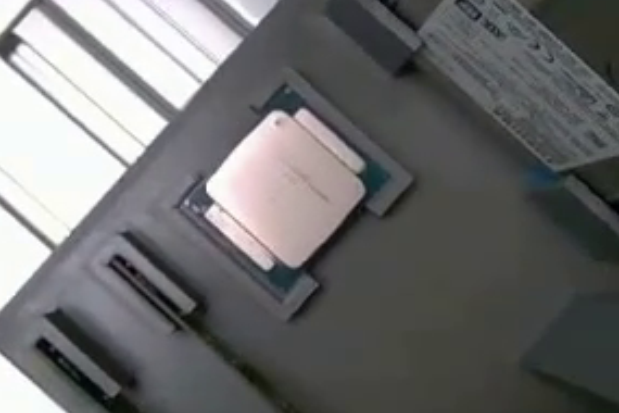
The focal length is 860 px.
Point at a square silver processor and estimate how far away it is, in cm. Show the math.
Location: (287, 183)
Endpoints: (235, 244), (336, 135)
Size in pixels = √((336 − 235)² + (244 − 135)²) = 149 px
Actual size ≈ 4.9 cm
Depth = focal length × actual size / size in pixels = 860 × 4.9 / 149 = 28.3 cm
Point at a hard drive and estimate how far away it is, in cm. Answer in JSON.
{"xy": [561, 9], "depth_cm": 18.5}
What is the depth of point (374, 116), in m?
0.295
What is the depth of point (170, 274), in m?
0.293
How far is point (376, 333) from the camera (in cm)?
29.3
